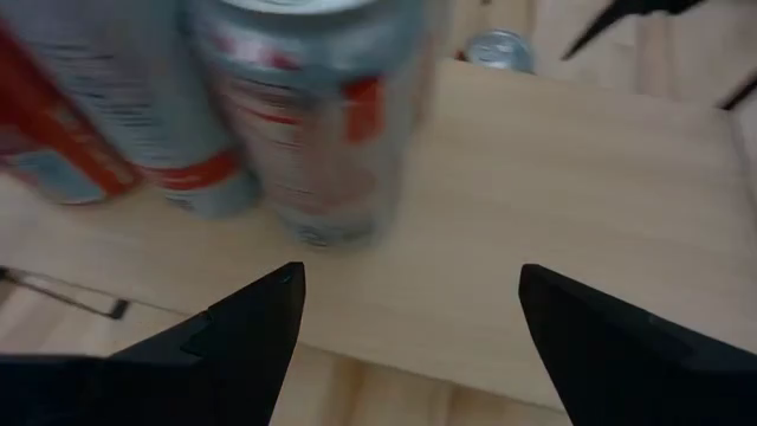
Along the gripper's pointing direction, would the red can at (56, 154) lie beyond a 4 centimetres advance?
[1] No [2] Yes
2
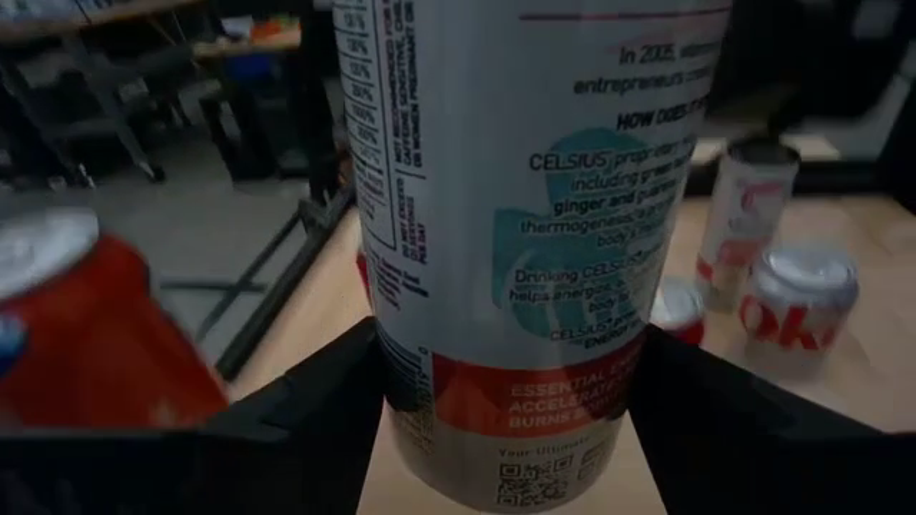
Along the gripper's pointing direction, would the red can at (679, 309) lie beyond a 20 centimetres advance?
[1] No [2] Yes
1
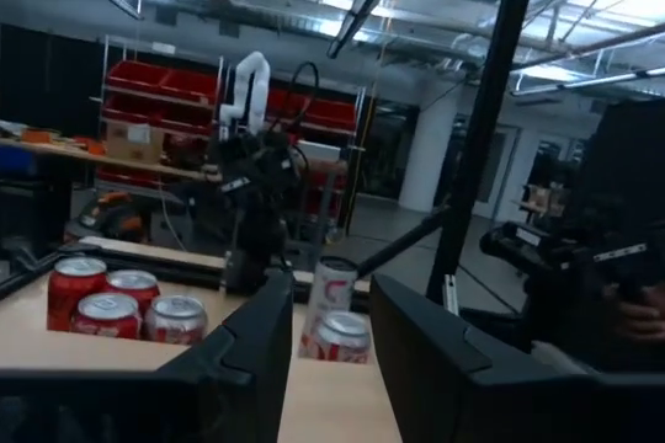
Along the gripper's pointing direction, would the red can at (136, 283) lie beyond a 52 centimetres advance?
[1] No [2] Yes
1
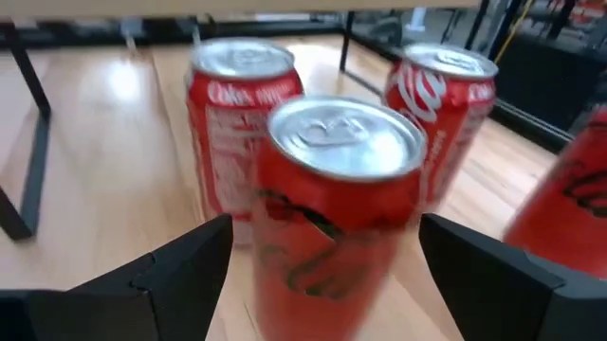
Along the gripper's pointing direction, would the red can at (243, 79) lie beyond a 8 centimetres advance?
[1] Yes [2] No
2
